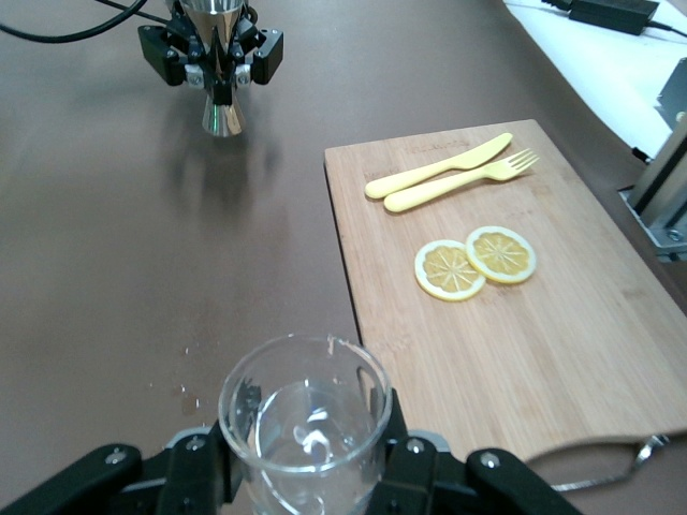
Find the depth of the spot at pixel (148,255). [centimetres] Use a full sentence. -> The distance from the camera to the spot at pixel (148,255) is 38.7 centimetres.
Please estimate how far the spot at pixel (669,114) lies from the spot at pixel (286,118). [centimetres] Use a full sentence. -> The segment joining the spot at pixel (669,114) and the spot at pixel (286,118) has a length of 44.4 centimetres.
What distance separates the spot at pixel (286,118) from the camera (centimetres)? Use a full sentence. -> The camera is separated from the spot at pixel (286,118) by 50.9 centimetres.
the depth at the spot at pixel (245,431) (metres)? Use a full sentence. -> In this image, the depth of the spot at pixel (245,431) is roughly 0.139 metres.
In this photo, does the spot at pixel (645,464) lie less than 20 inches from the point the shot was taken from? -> Yes
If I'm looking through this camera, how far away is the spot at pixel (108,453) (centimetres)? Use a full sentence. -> Looking through the camera, the spot at pixel (108,453) is about 10.8 centimetres away.
